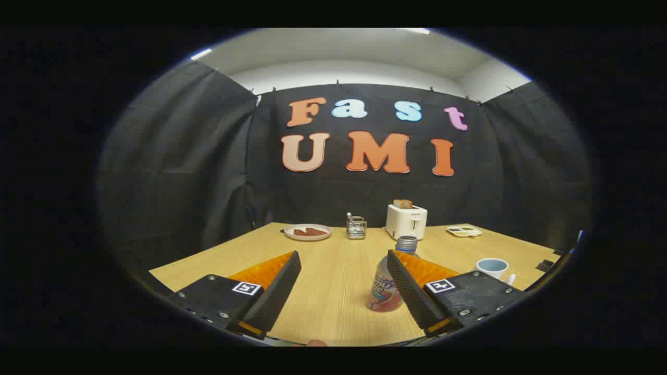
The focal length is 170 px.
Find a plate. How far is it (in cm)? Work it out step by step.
Position in the image: (302, 227)
Endpoints: (284, 232), (331, 232)
Size in pixels = 331 − 284 = 47 px
Actual size ≈ 20.3 cm
Distance from the camera = focal length × actual size ÷ size in pixels = 170 × 20.3 ÷ 47 = 73.4 cm
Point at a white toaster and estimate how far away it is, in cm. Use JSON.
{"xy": [406, 219], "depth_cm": 59.5}
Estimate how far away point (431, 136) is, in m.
0.785
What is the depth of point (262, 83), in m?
0.957
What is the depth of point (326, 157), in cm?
87.2
